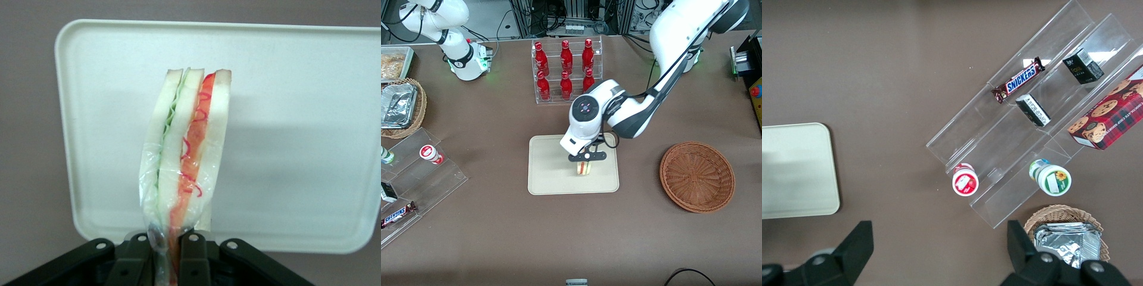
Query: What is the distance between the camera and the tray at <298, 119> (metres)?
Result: Approximately 0.268 meters.
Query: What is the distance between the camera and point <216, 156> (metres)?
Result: Approximately 0.130 meters.
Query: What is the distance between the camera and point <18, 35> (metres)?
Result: Approximately 0.253 meters.
